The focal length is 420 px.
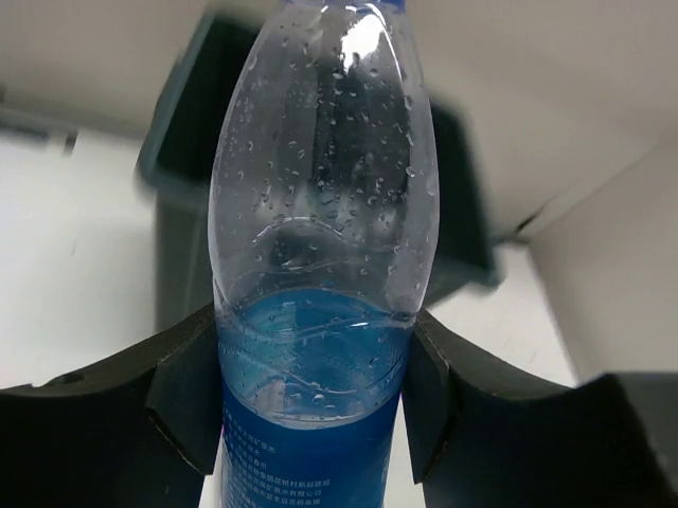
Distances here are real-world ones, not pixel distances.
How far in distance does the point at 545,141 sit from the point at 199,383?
35.34 inches

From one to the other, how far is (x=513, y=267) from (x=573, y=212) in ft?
0.737

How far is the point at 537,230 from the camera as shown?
1085 mm

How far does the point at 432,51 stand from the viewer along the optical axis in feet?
2.126

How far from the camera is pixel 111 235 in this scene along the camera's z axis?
60.6 cm

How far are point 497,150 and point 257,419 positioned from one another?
0.863 m

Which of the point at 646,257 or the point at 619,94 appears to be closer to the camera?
the point at 619,94

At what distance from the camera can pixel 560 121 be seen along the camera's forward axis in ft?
2.573

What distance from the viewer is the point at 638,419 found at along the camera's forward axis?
0.035 meters

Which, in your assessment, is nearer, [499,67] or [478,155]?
[499,67]

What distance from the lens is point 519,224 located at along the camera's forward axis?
1.072 metres

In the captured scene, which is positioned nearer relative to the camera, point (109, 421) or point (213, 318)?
point (109, 421)

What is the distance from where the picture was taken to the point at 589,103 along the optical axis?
75.1 cm

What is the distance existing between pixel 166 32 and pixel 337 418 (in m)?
0.661

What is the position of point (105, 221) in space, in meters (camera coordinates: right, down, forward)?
(-0.335, -0.054, 0.613)

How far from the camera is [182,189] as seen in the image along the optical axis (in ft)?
0.920

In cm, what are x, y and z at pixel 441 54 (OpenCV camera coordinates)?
(17.5, -32.3, 65.4)

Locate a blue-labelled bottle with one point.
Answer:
(323, 212)
